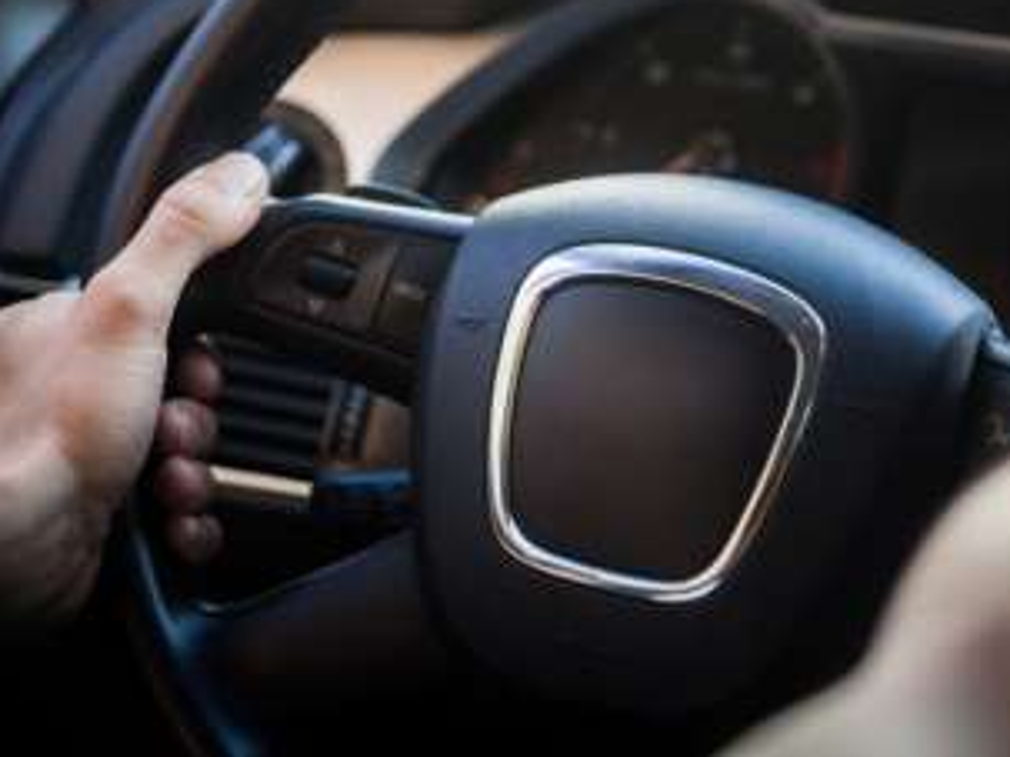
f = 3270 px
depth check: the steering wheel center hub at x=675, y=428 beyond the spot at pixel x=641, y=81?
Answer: No.
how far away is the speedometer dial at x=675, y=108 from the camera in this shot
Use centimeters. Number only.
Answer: 135.0
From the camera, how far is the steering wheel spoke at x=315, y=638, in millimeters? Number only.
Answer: 1004
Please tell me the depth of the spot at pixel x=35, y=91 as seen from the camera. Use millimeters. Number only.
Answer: 1341
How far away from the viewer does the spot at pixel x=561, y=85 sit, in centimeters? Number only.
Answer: 135.3
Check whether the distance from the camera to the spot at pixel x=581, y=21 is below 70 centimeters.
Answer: No.
